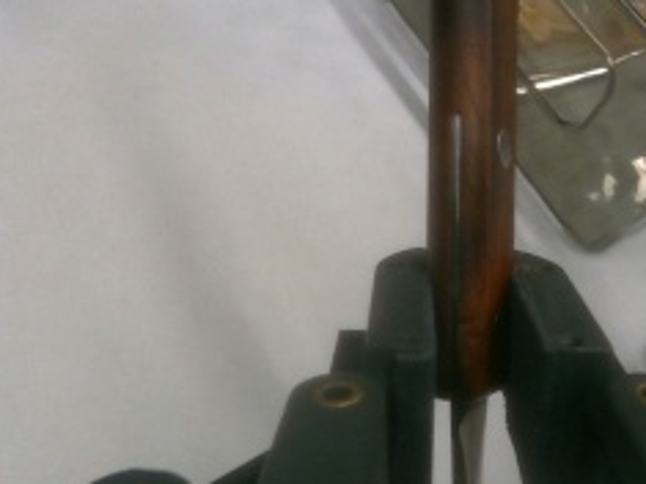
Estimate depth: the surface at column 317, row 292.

0.183 m

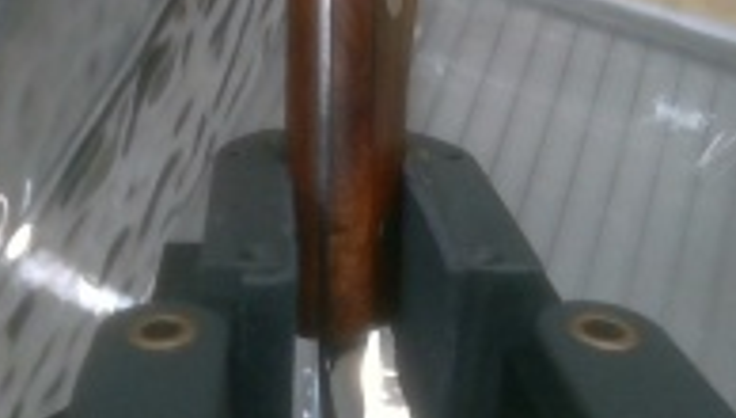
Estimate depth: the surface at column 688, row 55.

0.249 m

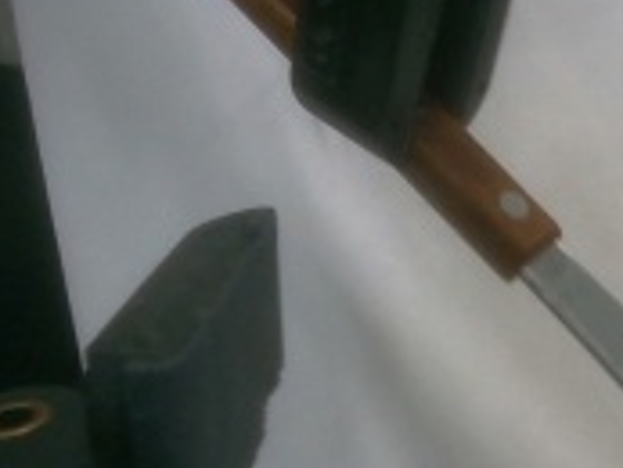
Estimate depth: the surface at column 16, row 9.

0.222 m

